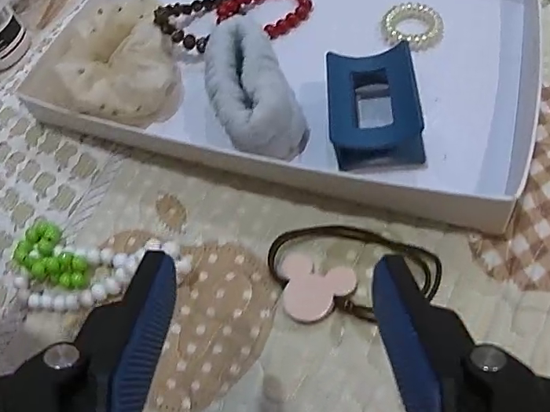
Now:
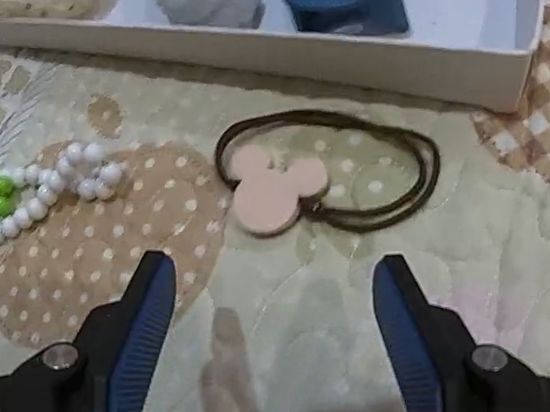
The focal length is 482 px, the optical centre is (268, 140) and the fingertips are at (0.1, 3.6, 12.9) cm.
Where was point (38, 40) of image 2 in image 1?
[105, 134]
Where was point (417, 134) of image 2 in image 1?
[425, 251]
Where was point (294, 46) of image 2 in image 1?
[335, 180]
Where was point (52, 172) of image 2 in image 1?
[127, 257]
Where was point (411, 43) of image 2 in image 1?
[426, 185]
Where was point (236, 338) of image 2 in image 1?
[280, 399]
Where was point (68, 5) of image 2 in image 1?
[135, 107]
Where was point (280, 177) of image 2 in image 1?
[320, 280]
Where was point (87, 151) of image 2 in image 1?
[162, 247]
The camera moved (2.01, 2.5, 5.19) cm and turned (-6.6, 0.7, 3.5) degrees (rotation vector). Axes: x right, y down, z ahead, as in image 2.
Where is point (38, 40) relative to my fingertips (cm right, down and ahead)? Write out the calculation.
In image 1: (105, 134)
Lens distortion: too large to triangulate
Estimated depth ≈ 24.2 cm
Right of the camera ≈ -12.8 cm
Down from the camera ≈ -5.6 cm
From the fingertips = (right, down, depth) − fingertips = (-12.8, -5.6, 24.2) − (0.1, 3.6, 12.9) = (-12.9, -9.2, 11.3) cm
Would closing now pinch that exact spot? no
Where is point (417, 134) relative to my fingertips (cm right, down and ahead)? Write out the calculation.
In image 1: (425, 251)
Lens distortion: too large to triangulate
Estimated depth ≈ 16.5 cm
Right of the camera ≈ 5.3 cm
Down from the camera ≈ -0.2 cm
From the fingertips = (right, down, depth) − fingertips = (5.3, -0.2, 16.5) − (0.1, 3.6, 12.9) = (5.2, -3.8, 3.6) cm
Would closing now pinch that exact spot? no
